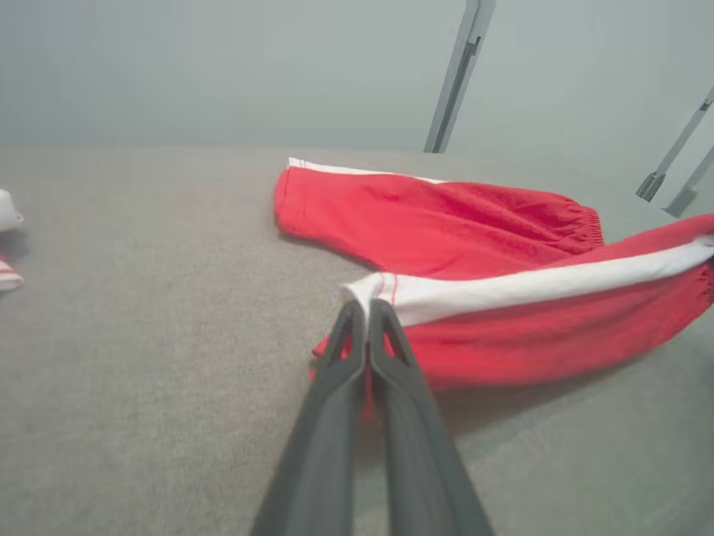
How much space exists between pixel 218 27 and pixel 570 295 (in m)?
0.664

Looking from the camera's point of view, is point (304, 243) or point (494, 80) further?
point (494, 80)

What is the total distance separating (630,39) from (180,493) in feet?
4.100

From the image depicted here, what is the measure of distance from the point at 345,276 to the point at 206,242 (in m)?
0.102

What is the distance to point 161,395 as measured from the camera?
177 mm

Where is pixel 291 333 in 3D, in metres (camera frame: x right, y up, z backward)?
(-0.038, -0.039, -0.218)

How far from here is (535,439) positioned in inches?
8.01

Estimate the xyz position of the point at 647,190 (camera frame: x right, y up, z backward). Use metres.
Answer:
(1.090, 0.291, -1.305)

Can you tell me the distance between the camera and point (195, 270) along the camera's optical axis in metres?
0.242

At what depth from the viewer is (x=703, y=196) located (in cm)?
115.5

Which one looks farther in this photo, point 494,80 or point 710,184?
point 710,184

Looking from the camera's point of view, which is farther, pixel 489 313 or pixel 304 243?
pixel 304 243

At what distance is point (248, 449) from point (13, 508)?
0.294 ft

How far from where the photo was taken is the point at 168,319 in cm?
21.0

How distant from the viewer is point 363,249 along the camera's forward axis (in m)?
0.284

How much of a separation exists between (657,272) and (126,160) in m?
0.438

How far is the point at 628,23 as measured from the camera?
847mm

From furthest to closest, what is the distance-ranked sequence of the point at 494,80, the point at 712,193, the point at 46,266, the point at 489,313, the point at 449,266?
1. the point at 712,193
2. the point at 494,80
3. the point at 449,266
4. the point at 46,266
5. the point at 489,313

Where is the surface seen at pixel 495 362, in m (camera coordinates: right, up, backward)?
(0.068, -0.047, -0.174)

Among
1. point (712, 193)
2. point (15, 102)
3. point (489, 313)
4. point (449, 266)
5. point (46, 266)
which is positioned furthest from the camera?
point (712, 193)

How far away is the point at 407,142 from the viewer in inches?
34.02

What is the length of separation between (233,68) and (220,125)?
4.02 inches

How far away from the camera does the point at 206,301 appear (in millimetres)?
224
